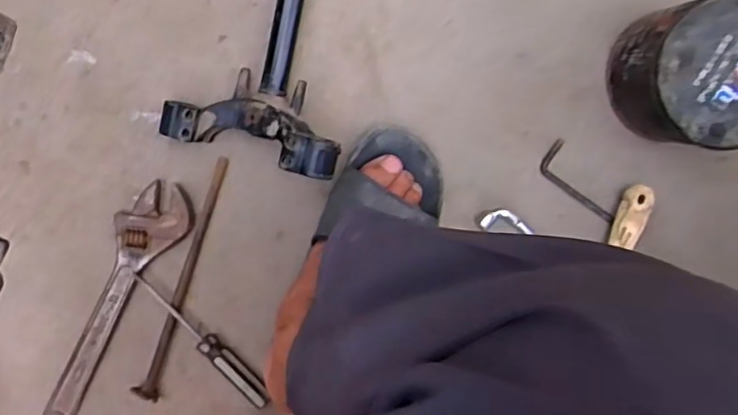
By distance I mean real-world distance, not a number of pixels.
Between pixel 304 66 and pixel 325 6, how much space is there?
0.060m

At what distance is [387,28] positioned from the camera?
599 mm

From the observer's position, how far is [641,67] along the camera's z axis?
0.556 meters

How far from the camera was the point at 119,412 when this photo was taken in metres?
0.641

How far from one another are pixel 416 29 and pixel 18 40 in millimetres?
386

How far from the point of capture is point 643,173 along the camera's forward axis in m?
0.609

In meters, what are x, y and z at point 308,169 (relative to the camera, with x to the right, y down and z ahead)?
(-0.052, -0.032, 0.531)

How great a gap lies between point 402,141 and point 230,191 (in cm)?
17.6

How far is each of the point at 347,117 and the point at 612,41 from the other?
0.260 metres

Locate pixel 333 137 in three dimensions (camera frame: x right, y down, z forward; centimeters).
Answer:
(-3.4, -6.6, 59.1)

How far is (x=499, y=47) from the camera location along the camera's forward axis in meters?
0.609

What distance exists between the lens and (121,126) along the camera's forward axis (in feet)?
1.970

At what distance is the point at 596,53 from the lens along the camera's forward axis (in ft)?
2.009

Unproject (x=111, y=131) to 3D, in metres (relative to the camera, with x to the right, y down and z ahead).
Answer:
(-0.253, -0.074, 0.601)

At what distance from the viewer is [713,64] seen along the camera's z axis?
1.746ft

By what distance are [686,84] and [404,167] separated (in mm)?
246

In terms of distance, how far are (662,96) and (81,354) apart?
58.5 centimetres

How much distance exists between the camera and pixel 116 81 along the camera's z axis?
1.951 feet
